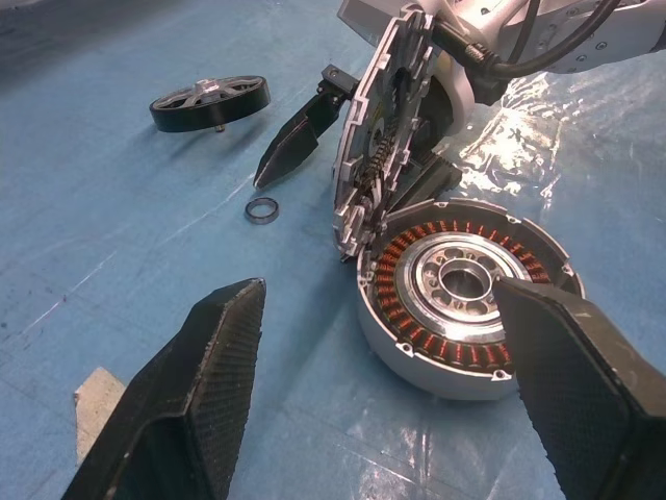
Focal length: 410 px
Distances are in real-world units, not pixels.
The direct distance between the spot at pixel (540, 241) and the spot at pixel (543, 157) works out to twelve centimetres.
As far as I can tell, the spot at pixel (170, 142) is thirty centimetres from the camera.
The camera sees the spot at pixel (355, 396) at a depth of seventeen centimetres.
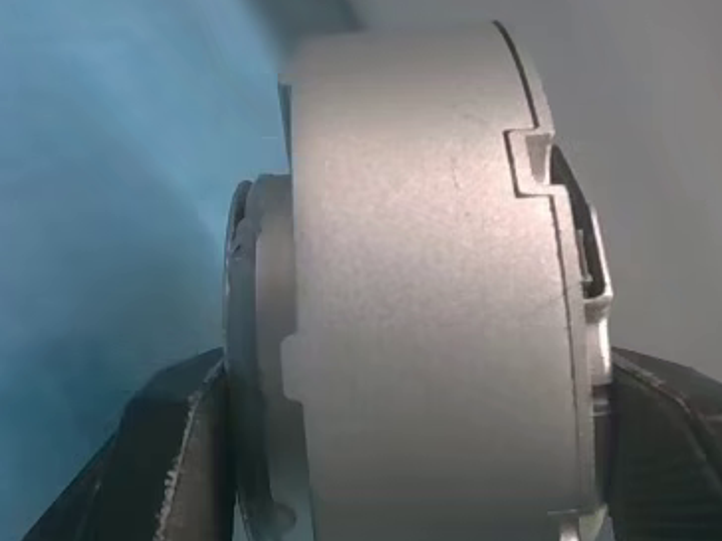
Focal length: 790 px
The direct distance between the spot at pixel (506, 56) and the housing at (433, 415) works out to five centimetres.
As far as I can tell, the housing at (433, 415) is eight centimetres from the camera.
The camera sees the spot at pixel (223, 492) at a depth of nine centimetres.
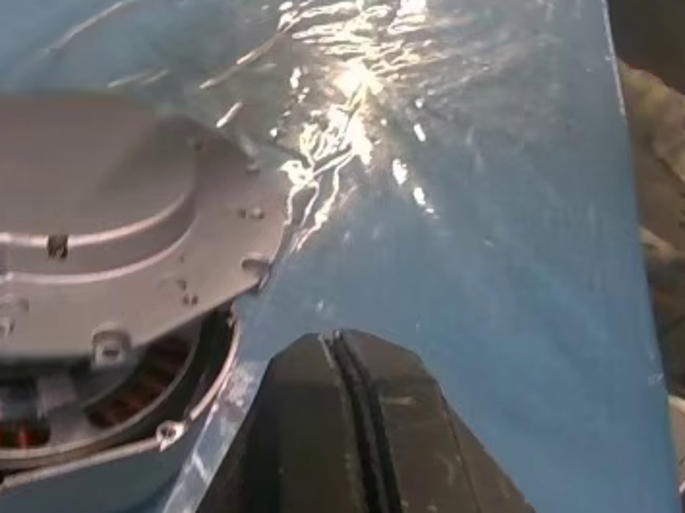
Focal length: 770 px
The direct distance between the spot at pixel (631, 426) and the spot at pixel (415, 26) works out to twenty-three centimetres.
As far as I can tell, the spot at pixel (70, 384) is twelve centimetres from the camera.
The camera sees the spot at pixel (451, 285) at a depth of twenty-four centimetres.
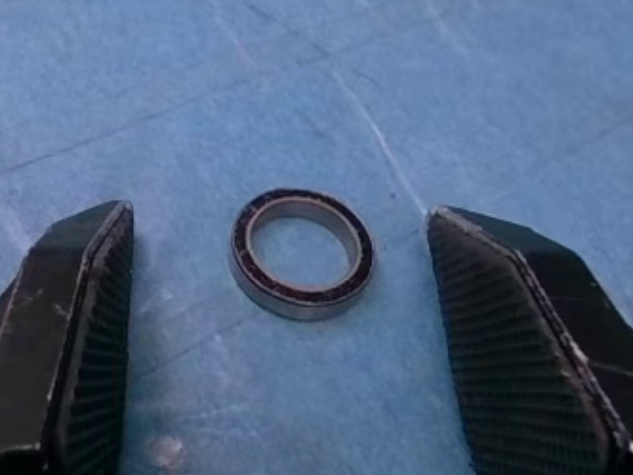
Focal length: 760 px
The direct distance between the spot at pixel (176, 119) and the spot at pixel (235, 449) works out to five centimetres.
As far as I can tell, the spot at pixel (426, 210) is twelve centimetres from the camera.
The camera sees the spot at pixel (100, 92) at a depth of twelve centimetres.
